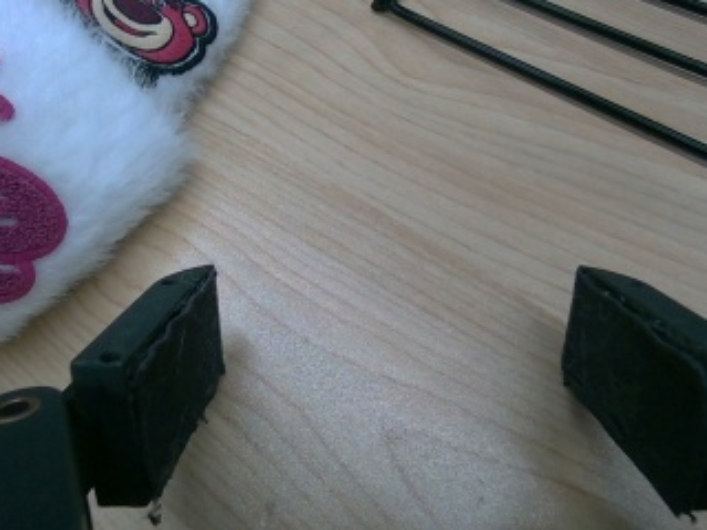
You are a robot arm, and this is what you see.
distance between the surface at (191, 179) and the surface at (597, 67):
12.8 cm
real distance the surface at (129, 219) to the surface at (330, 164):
5.5 cm
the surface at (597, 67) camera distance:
15.0 cm
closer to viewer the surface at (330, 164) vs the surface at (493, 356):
the surface at (493, 356)
